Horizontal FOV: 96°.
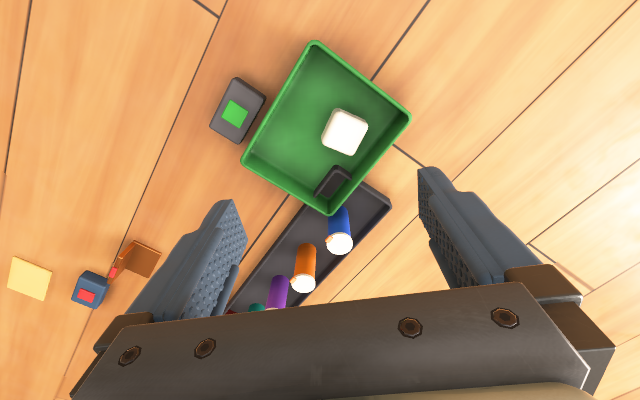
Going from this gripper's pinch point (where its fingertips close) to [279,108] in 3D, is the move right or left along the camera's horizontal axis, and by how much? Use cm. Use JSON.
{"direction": "left", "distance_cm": 4.3}

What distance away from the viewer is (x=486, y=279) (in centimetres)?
7.8

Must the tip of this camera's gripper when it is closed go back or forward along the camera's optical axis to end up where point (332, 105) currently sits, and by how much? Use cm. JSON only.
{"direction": "forward", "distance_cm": 12.7}

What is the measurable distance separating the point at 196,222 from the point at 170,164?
7.7 cm

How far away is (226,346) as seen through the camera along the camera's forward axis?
6.1 cm

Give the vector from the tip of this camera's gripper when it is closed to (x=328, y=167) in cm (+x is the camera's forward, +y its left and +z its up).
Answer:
(15.8, -0.6, 3.9)

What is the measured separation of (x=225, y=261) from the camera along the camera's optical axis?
133 mm

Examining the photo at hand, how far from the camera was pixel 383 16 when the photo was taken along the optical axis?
9.71 inches

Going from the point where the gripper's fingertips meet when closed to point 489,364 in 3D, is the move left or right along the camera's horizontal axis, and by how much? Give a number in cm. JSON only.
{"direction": "right", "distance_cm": 2.5}

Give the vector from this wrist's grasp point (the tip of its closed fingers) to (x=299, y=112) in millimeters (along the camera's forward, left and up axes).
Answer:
(131, 24, 90)

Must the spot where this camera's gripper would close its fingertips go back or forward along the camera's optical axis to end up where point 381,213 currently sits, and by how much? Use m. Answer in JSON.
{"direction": "forward", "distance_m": 0.174}

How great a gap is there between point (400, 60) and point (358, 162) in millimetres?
103

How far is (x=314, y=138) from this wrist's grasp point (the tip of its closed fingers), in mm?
158

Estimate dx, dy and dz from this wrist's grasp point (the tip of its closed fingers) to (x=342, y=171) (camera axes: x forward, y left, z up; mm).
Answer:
(148, -20, 33)

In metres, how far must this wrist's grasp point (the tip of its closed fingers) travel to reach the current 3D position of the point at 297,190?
0.153

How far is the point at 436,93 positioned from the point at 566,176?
17.9 centimetres

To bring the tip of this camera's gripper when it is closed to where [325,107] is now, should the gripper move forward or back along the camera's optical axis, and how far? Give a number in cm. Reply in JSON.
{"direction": "forward", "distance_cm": 12.8}

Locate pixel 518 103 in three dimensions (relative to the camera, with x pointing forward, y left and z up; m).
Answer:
(0.278, -0.192, 0.093)

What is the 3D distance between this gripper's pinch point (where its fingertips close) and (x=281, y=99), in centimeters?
16.4

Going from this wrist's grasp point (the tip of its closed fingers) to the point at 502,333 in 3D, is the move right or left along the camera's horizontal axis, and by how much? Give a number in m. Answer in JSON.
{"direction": "right", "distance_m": 0.030}
